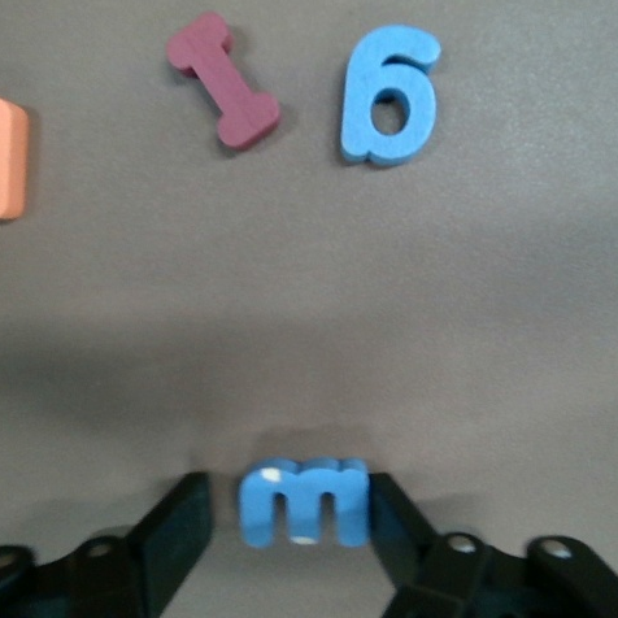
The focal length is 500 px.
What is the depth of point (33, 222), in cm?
14.4
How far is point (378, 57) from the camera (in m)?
0.128
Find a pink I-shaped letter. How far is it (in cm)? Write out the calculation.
Pixel: (199, 47)
Endpoints: (187, 26), (260, 138)
Span in the image = sqrt((260 - 187)^2 + (138 - 26)^2) = 134 px
True span: about 3.4 cm
Distance from the camera = focal length * true span / span in the image = 500 * 3.4 / 134 = 12.7 cm
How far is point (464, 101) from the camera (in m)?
0.136
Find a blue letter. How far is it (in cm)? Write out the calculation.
Pixel: (390, 62)
Endpoints: (386, 164), (394, 26)
Span in the image = sqrt((394 - 386)^2 + (164 - 26)^2) = 138 px
True span: about 3.4 cm
Distance from the camera = focal length * true span / span in the image = 500 * 3.4 / 138 = 12.3 cm
